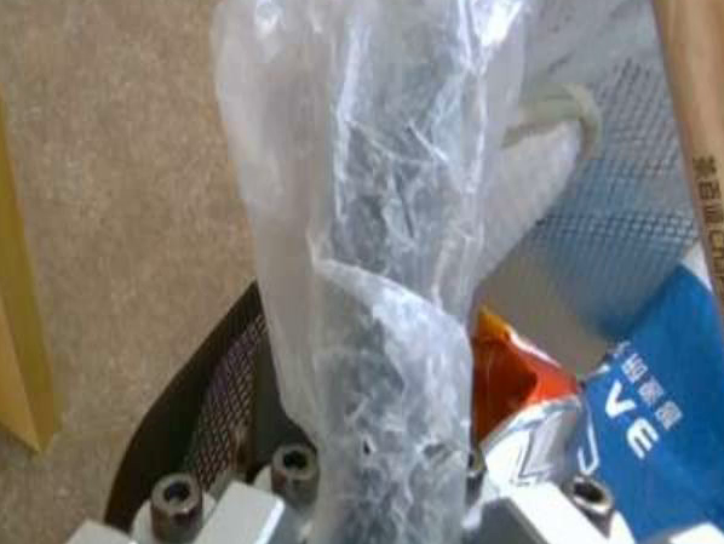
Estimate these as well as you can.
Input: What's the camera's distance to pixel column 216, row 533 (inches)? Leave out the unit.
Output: 3.1
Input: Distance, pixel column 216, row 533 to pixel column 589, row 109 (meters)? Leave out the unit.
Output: 0.133
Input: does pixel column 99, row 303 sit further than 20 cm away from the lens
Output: yes
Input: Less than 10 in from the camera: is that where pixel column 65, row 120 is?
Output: no
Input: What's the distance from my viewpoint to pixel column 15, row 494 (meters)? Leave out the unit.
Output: 0.404
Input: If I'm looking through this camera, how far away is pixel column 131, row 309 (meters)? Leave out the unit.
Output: 0.507
